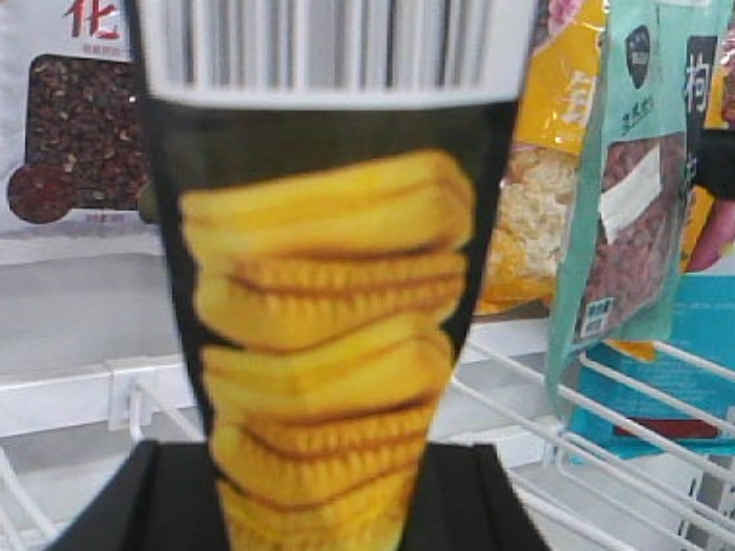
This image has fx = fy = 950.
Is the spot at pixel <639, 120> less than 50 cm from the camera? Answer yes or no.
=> yes
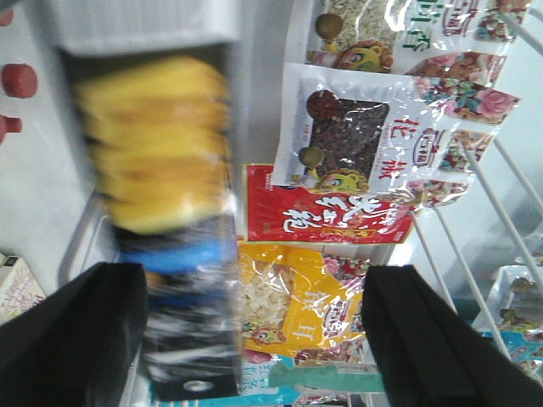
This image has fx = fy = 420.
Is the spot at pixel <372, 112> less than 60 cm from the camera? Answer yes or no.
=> yes
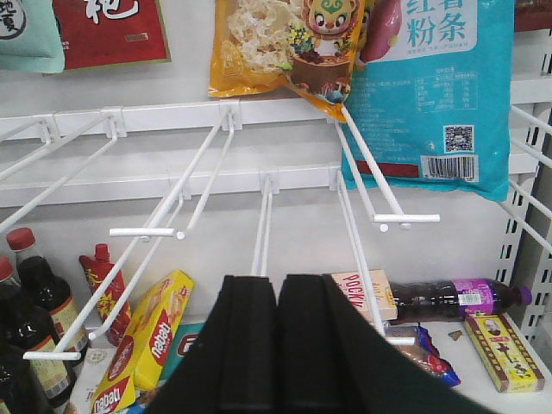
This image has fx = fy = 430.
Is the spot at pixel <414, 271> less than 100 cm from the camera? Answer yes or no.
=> yes
